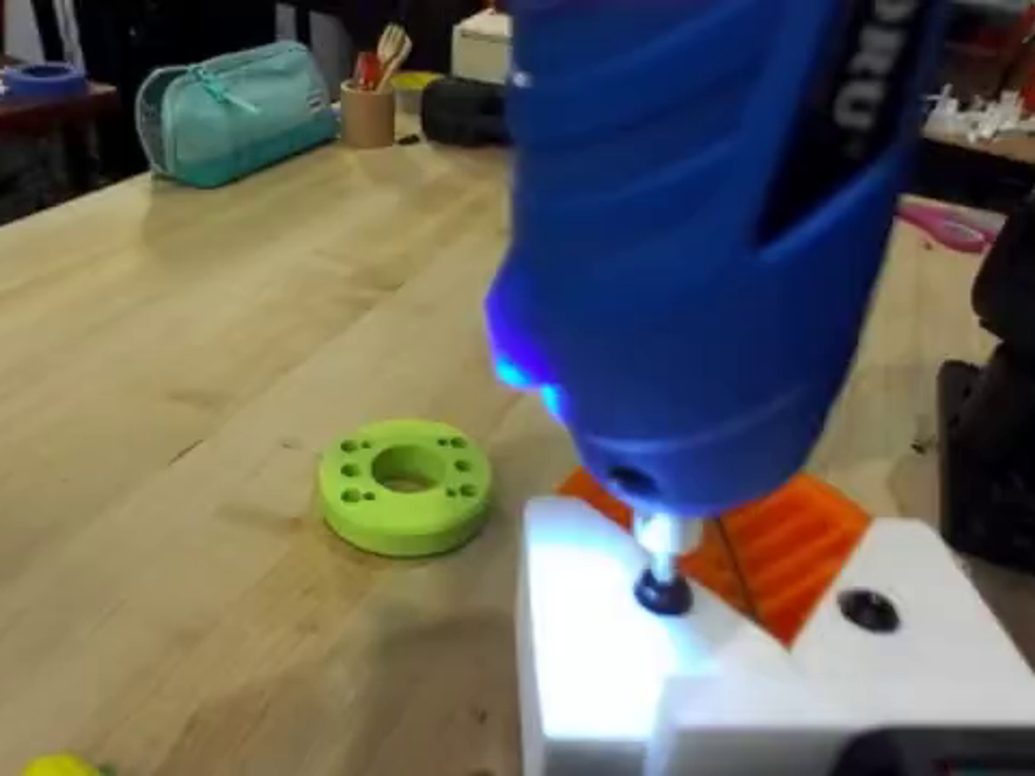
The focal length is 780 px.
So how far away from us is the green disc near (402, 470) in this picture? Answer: Around 41.6 cm.
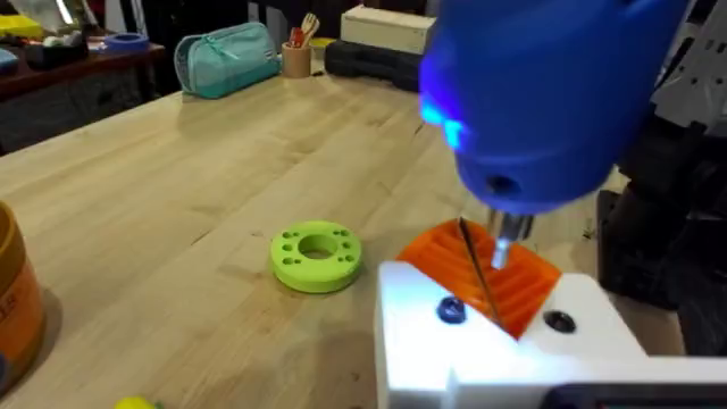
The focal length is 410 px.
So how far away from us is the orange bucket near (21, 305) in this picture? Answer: Around 28.4 cm.
